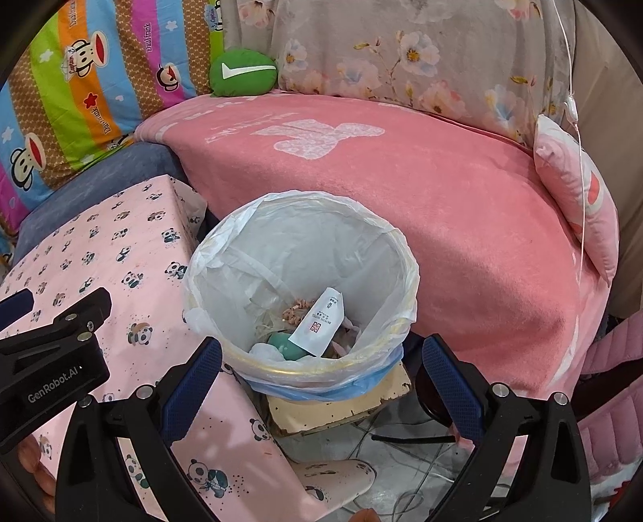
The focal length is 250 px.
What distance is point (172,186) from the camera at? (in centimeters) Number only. 45.0
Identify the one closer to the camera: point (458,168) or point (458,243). point (458,243)
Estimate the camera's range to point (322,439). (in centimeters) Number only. 73.7
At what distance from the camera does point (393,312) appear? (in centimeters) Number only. 23.2
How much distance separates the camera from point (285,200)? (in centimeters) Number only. 33.2
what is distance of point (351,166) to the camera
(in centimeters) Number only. 37.1
